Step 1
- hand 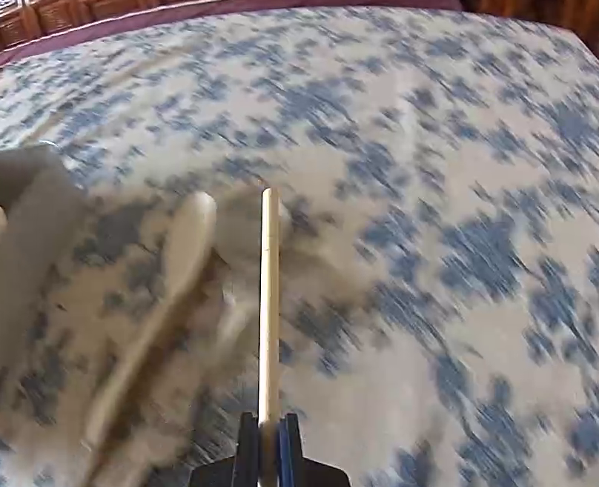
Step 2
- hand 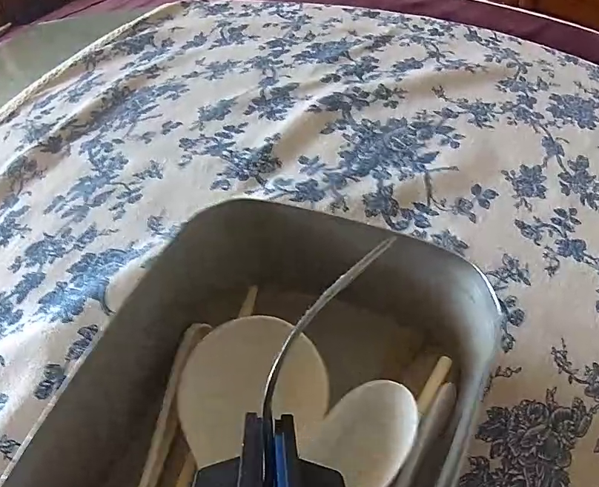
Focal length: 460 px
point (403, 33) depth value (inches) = 17.6
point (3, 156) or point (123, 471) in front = point (123, 471)
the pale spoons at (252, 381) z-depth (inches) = 6.3
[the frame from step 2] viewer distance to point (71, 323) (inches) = 8.1
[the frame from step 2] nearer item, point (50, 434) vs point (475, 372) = point (50, 434)
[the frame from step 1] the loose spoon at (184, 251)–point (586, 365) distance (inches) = 8.9
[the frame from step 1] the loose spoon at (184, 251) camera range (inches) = 10.0
